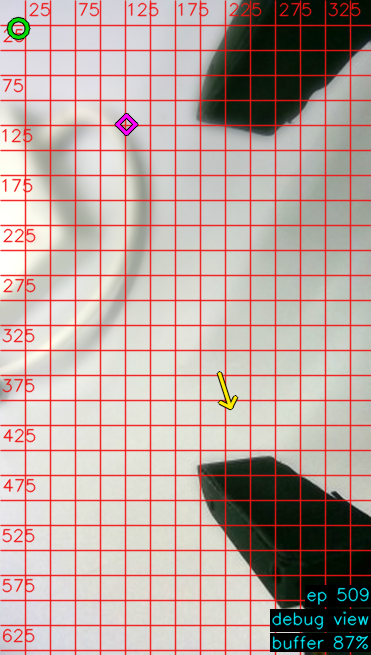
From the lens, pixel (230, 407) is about 15.4 cm away.
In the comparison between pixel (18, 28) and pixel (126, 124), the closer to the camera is pixel (126, 124).
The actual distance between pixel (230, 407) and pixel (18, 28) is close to 25.7 cm.
